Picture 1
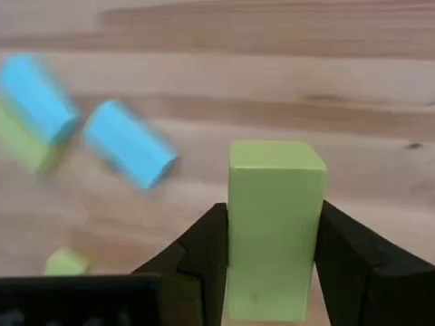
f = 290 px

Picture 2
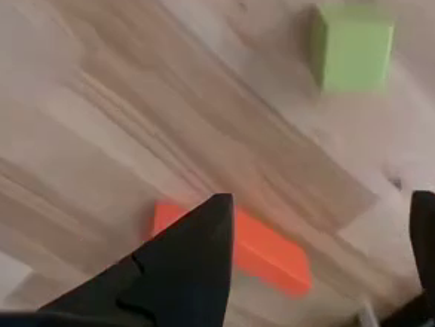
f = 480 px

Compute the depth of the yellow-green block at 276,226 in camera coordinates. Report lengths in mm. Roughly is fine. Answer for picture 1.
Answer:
91
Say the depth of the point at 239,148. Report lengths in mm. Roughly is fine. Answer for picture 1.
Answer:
104
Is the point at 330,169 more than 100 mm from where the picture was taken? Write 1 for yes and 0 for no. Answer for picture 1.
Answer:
1
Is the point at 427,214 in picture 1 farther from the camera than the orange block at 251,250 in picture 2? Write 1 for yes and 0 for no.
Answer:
0
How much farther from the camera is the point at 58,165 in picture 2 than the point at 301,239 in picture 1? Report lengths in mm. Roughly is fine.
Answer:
166
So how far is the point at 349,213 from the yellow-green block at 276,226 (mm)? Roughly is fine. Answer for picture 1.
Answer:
118
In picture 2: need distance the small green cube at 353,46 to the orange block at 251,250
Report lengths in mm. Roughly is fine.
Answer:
118
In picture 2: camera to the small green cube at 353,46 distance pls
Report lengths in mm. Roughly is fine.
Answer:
191
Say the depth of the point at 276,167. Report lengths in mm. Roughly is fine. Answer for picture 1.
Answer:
86
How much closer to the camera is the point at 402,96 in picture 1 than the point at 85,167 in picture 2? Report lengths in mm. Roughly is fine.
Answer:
99
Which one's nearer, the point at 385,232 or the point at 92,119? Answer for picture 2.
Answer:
point at 92,119
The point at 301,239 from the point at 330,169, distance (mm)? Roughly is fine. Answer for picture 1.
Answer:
104
